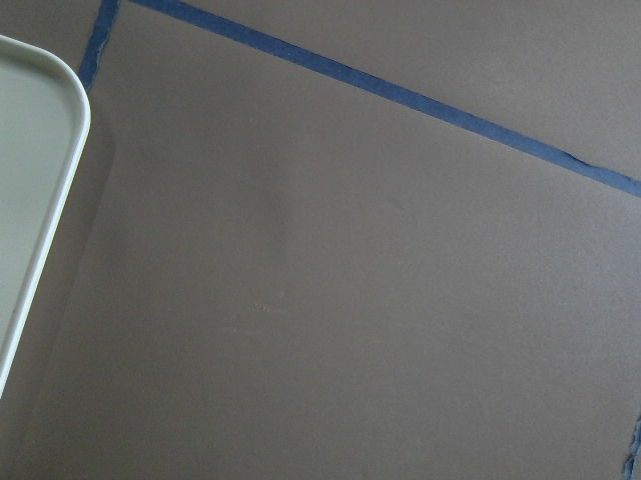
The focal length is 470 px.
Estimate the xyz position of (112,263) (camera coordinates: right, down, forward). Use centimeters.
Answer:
(-11.6, 1.2, 25.8)

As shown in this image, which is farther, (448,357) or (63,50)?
(448,357)

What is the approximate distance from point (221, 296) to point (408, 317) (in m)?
0.113

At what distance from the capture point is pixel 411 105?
0.931ft

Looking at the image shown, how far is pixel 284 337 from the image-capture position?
27.5 cm

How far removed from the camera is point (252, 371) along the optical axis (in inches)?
10.71

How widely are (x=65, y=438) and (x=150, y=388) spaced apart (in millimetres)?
52

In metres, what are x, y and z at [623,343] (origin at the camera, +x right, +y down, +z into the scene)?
(0.202, 0.068, 0.310)

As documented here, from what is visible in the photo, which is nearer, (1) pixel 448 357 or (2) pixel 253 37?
(2) pixel 253 37

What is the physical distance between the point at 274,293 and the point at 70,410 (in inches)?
5.08

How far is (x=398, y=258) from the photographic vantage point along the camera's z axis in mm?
285

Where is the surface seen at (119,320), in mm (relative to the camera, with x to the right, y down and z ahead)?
(-112, 44, 260)

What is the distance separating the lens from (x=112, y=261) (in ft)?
0.848

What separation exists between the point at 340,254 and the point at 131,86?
151 mm

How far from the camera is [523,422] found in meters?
0.300

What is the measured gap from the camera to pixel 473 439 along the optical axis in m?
0.295

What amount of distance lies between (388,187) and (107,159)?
0.161m

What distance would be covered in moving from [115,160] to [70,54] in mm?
62

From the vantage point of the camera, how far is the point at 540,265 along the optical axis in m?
0.299

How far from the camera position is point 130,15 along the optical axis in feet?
0.845

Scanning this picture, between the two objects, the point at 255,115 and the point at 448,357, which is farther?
the point at 448,357
